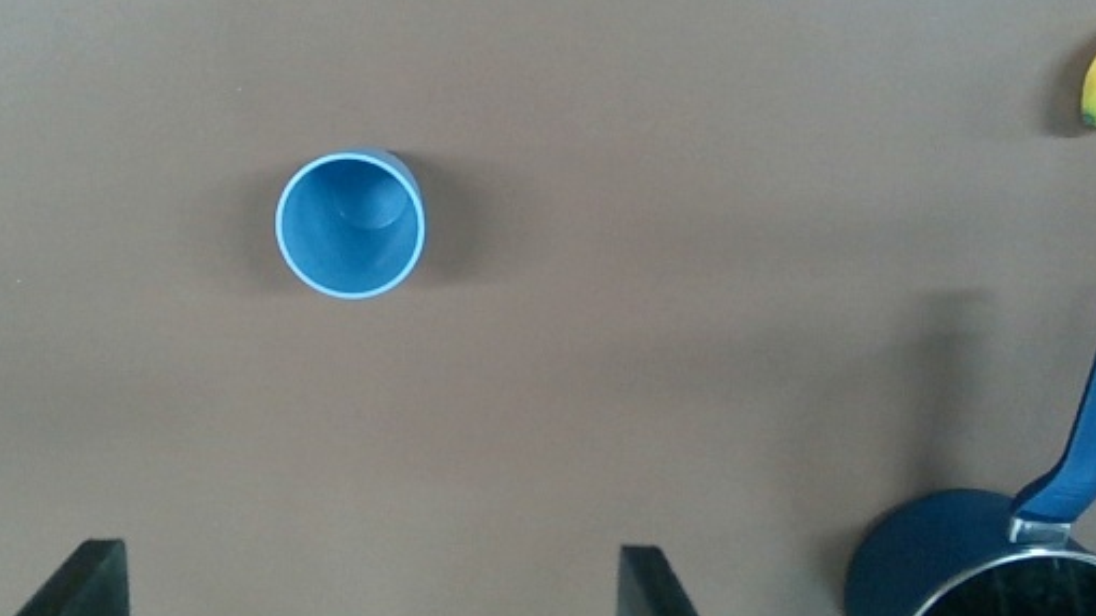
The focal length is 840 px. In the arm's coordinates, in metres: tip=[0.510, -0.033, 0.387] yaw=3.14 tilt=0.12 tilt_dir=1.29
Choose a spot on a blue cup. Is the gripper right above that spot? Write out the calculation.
Blue cup: pixel (352, 214)
Where the gripper would land: (433, 215)
Gap right in the image ~ -0.053 m
Gap up in the image ~ 0.002 m
Image right, in the arm's axes = (cos(yaw), sin(yaw)) = (cos(3.14), sin(3.14)) = (-1.000, 0.002)
Image up, in the arm's axes = (-sin(yaw), cos(yaw)) = (-0.002, -1.000)
Move = gap right * image right + gap up * image up = -0.053 * (-1.000, 0.002) + 0.002 * (-0.002, -1.000) = (0.053, -0.002) m
Goal = tip + move = (0.510, -0.033) + (0.053, -0.002) = (0.563, -0.035) m
Distance to move = sqrt(0.053**2 + (-0.002)**2) = 0.053 m
Lined up (within 0.02 m)? 0.053 >= 0.02, so no
